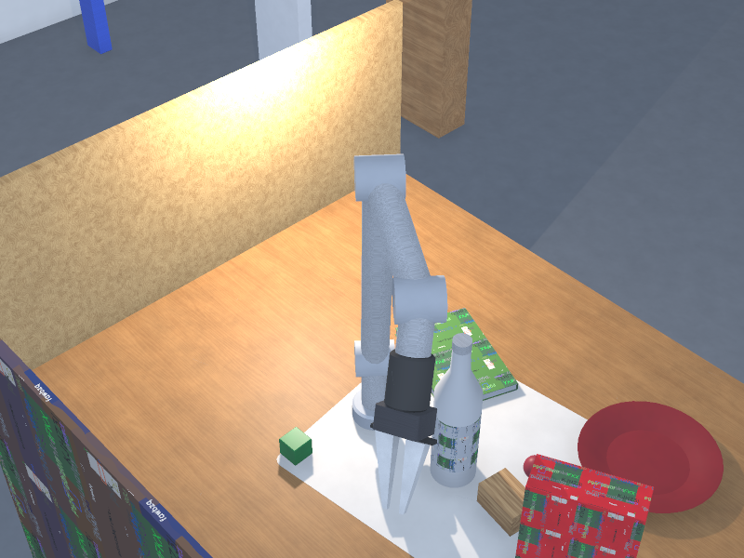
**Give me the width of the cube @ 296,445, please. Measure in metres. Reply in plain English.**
From the image, the width of the cube @ 296,445 is estimated at 0.05 m.

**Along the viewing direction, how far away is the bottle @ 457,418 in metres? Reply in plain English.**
The range from the camera to the bottle @ 457,418 is 1.71 m.

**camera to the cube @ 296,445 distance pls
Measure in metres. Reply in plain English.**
The cube @ 296,445 has a depth from the camera of 1.84 m.

